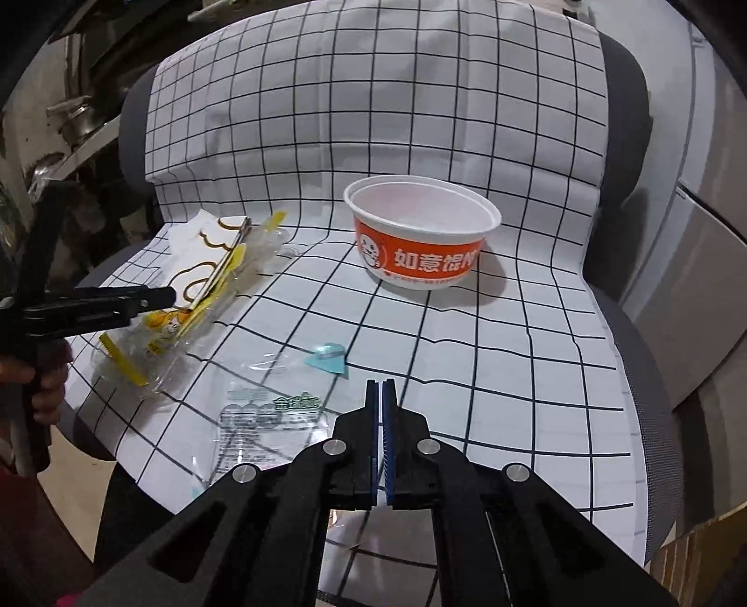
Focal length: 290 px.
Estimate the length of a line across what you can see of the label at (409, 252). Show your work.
Actual span: about 10.5 cm
Endpoints: (357, 244), (473, 263)
Apparent span = sqrt((473 - 357)^2 + (263 - 244)^2) = 118 px
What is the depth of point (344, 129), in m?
0.284
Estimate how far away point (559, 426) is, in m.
0.158
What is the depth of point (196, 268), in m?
0.249
